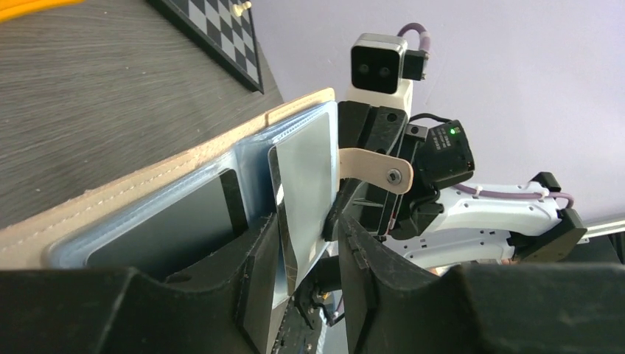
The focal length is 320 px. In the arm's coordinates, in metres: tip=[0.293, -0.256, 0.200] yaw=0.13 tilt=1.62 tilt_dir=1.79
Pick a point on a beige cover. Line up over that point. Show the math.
Beige cover: at (26, 237)
Going straight down, the gripper lands at: (297, 219)
Offset right in the image: about -0.082 m
Offset up in the image: about -0.055 m
Image right, in the arm's axes = (cos(yaw), sin(yaw)) = (cos(0.13), sin(0.13)) = (0.992, 0.130)
Image up, in the arm's axes = (-sin(yaw), cos(yaw)) = (-0.130, 0.992)
Move = offset right * image right + offset up * image up = -0.082 * (0.992, 0.130) + (-0.055) * (-0.130, 0.992) = (-0.074, -0.065) m
New position = tip + move = (0.293, -0.256) + (-0.074, -0.065) = (0.219, -0.321) m
Length of the move = sqrt((-0.074)^2 + (-0.065)^2) = 0.098 m
Lined up to begin with (within 0.02 m)? 0.098 >= 0.02, so no
